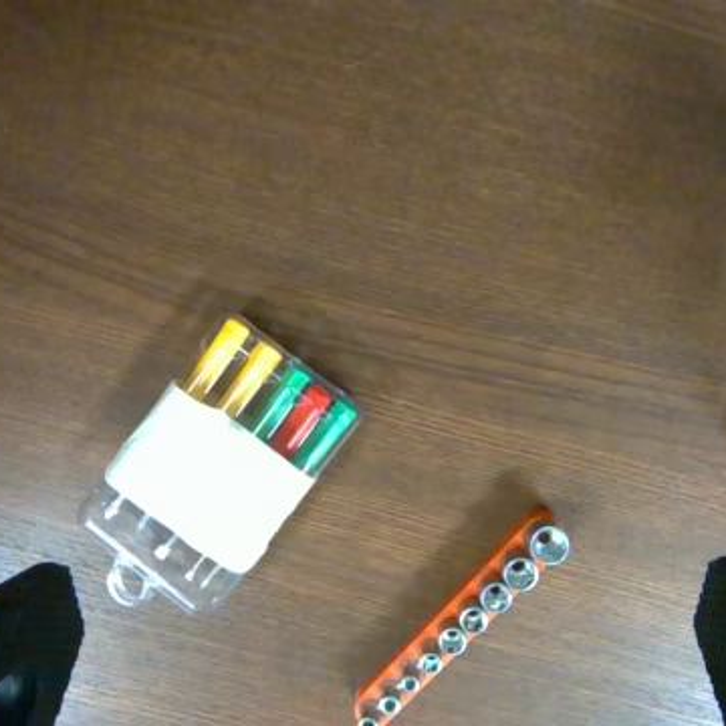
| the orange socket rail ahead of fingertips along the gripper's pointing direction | 11.6 centimetres |
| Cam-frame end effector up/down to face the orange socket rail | down |
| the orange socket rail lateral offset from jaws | 0.5 centimetres to the left |
